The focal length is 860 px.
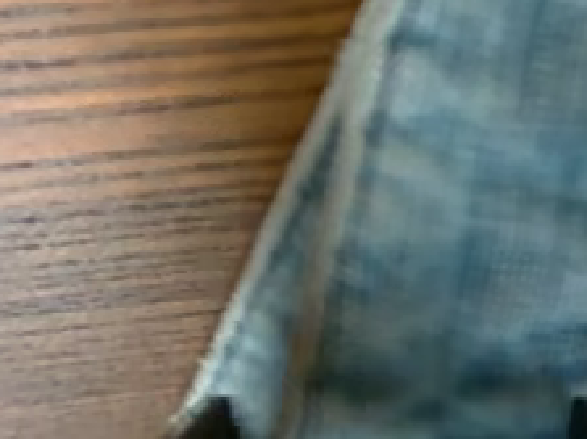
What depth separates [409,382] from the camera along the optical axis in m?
0.113

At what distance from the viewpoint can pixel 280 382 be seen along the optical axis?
0.378 feet

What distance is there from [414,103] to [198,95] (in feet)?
0.077

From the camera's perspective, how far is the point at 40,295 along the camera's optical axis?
0.366 feet

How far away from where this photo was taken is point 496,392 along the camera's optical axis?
0.382 ft

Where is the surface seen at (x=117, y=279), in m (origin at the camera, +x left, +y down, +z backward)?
(0.021, 0.007, -0.110)

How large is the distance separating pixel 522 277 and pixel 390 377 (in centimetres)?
2.2

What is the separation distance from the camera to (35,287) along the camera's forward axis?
0.110 metres

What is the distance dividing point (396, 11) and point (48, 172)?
43 millimetres

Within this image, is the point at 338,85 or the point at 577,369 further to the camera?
the point at 577,369

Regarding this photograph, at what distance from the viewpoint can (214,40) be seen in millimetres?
90

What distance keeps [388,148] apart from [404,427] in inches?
1.72

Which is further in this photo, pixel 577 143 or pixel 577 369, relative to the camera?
pixel 577 369

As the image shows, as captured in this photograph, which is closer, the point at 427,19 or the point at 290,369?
the point at 427,19

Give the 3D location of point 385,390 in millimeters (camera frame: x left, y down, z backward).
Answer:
(-12, 22, -114)

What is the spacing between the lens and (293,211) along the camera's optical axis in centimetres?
10.2

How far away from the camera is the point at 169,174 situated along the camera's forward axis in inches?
3.96

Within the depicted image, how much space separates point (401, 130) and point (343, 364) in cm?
3.4

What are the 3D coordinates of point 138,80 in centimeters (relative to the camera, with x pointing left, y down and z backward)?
(1.6, -1.5, -9.2)

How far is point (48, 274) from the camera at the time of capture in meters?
0.109

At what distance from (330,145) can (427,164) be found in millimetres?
11
